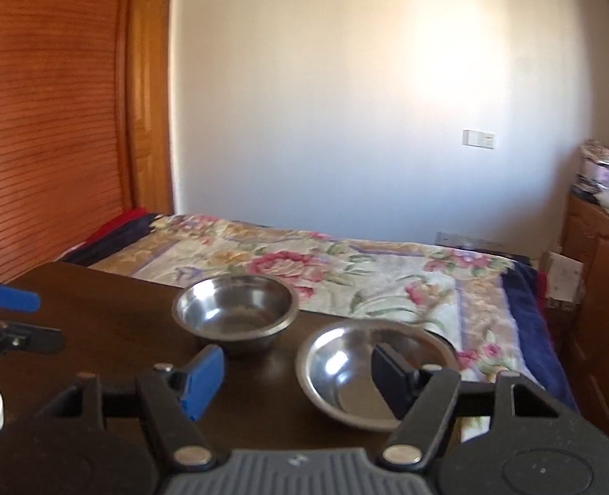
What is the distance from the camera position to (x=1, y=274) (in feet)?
2.634

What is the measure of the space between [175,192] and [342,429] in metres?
2.477

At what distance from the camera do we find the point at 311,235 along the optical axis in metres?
1.433

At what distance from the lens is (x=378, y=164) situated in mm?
1981

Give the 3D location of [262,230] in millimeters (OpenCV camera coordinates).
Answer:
(-177, -72, 1488)

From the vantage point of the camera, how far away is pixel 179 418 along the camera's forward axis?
0.217 feet

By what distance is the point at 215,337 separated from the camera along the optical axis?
12.05 inches

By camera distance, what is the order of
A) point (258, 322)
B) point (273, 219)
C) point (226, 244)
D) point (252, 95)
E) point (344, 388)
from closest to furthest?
1. point (344, 388)
2. point (258, 322)
3. point (226, 244)
4. point (252, 95)
5. point (273, 219)

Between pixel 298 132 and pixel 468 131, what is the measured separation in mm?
994

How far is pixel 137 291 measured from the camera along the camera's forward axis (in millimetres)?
457

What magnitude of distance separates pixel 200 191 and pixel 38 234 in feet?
4.950

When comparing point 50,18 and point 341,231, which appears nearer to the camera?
point 50,18

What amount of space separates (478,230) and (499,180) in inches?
12.85

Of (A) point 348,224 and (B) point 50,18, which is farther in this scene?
(A) point 348,224

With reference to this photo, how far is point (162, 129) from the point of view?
7.241 feet

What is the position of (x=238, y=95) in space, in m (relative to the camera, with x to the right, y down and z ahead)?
(-0.417, -0.972, 2.092)

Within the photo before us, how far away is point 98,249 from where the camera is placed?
1113 millimetres

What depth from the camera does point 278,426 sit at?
25.7 cm

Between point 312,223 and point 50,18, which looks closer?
point 50,18

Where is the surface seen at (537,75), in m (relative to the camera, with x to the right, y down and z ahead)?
(1.292, -0.980, 1.502)

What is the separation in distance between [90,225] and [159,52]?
58.91 inches

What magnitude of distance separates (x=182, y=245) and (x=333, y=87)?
4.183 feet

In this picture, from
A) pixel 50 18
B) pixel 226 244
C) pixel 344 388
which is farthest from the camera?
pixel 226 244
